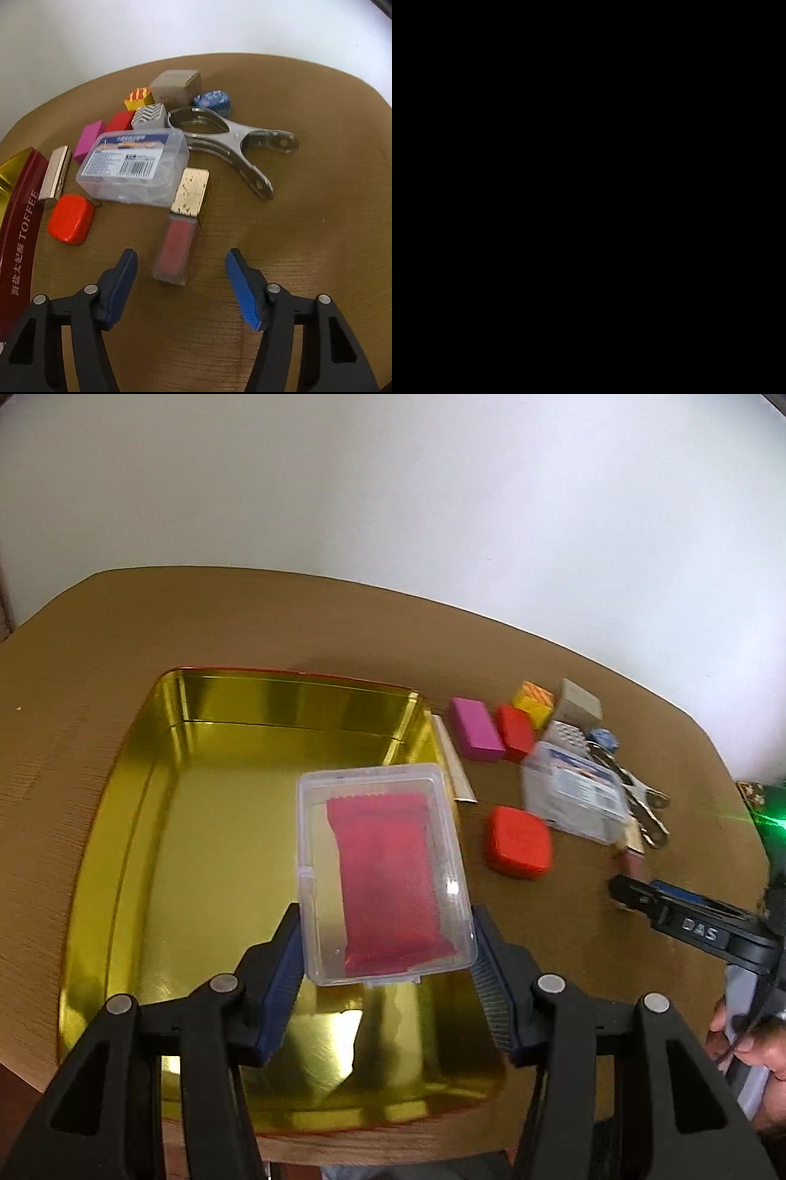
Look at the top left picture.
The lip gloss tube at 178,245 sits 11.5cm from the camera.
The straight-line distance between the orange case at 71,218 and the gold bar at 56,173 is 7.3cm.
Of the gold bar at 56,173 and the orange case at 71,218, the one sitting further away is the gold bar.
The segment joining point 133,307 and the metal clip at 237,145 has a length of 15.1cm.
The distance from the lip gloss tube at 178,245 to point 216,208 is 4.5cm.
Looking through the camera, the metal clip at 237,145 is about 14.7cm away.
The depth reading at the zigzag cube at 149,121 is 16.8cm.
